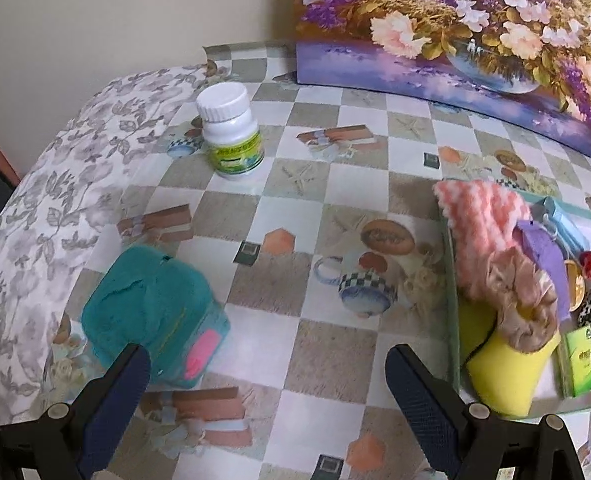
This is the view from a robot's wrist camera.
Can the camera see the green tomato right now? nope
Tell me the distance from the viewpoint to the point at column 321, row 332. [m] 0.243 m
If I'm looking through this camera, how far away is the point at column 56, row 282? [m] 0.281 m
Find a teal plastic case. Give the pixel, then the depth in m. column 155, row 314, 0.165 m
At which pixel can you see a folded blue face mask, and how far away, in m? I can't see the folded blue face mask here.
